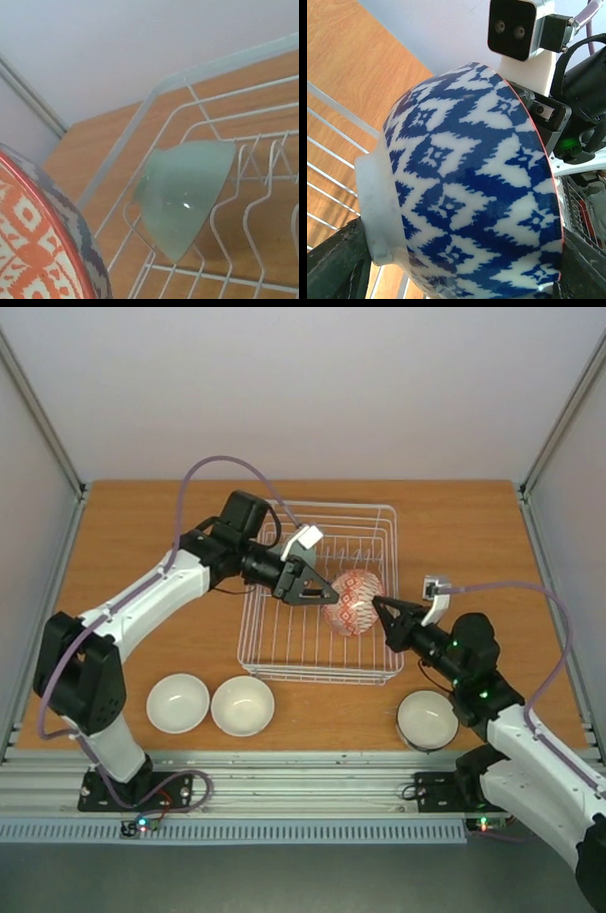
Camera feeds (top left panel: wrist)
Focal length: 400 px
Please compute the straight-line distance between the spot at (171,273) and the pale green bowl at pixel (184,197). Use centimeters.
About 11.4 cm.
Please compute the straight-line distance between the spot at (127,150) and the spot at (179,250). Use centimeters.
About 35.3 cm.
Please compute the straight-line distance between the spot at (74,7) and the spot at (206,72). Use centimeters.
About 24.6 cm.
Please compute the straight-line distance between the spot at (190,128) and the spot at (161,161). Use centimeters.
About 23.4 cm.
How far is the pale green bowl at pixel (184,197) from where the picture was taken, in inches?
About 12.4 in.
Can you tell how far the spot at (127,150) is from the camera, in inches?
About 26.0 in.
